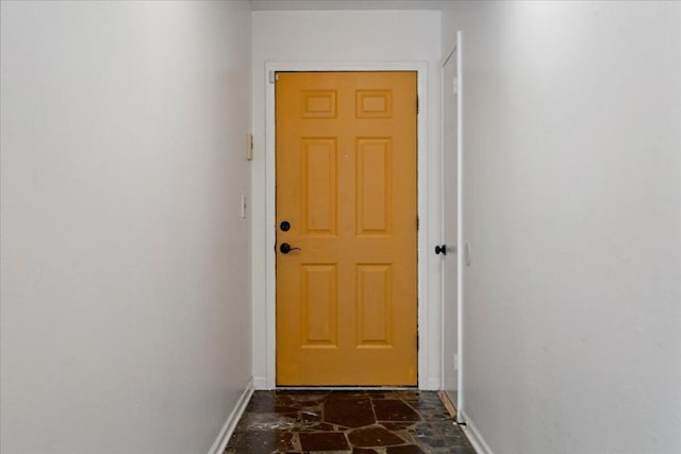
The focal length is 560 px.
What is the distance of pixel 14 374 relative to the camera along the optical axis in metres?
1.02

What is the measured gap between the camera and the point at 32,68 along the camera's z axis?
1088mm

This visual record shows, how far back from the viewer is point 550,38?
1779 millimetres

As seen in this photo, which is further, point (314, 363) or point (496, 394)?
point (314, 363)

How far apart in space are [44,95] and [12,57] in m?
0.11

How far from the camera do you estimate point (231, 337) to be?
3.08m

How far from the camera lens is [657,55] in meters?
1.19

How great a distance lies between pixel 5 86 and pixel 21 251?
0.30 m

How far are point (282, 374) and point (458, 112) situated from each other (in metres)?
2.02

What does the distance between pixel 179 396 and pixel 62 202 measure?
1.13 meters

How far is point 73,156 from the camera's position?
1250 mm

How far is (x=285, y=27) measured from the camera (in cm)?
372

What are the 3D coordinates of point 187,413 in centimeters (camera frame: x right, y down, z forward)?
(-60, 73, 221)

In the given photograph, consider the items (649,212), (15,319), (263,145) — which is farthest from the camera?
(263,145)

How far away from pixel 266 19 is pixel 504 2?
190 cm

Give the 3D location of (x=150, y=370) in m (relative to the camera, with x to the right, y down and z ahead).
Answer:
(-0.60, 0.45, 1.77)

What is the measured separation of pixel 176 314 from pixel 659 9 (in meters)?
1.72

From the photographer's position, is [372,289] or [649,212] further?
[372,289]

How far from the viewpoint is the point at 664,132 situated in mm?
1166

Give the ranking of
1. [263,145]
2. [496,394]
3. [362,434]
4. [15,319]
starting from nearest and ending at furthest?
1. [15,319]
2. [496,394]
3. [362,434]
4. [263,145]

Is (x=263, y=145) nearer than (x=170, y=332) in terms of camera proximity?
No

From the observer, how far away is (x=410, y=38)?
12.2ft

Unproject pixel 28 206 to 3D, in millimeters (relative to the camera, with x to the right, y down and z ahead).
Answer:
(-596, -39, 1070)
